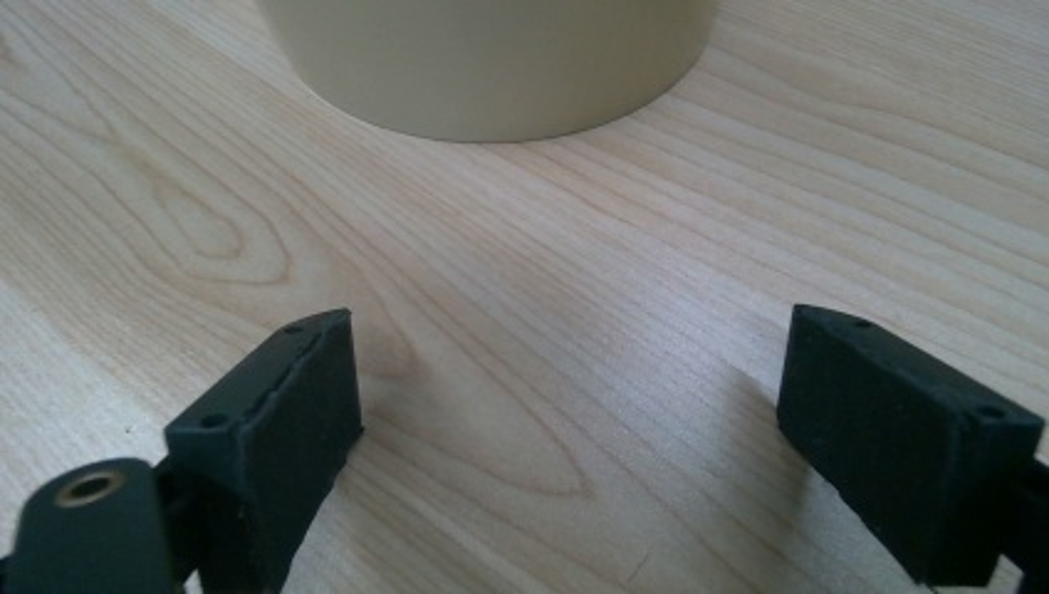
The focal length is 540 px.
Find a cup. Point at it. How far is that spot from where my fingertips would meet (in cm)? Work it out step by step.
Where the fingertips would meet: pixel (566, 328), depth ≈ 11.2 cm
Cup: pixel (488, 60), depth ≈ 11.4 cm
Ahead = object depth − fingertip depth = 11.4 − 11.2 = 0.2 cm
Right of the fingertips ≈ -1.6 cm
Down from the fingertips ≈ -5.7 cm
Total distance = √(ahead² + right² + down²) = √(0.2² + (-1.6)² + (-5.7)²) = 5.9 cm
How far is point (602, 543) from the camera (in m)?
0.091
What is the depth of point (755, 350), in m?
0.108
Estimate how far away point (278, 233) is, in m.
0.122
